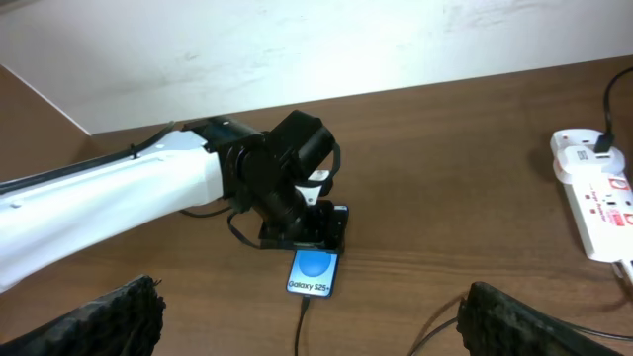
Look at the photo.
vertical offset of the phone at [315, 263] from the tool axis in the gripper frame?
Shift 252 mm down.
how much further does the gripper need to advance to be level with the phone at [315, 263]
Around 319 mm forward.
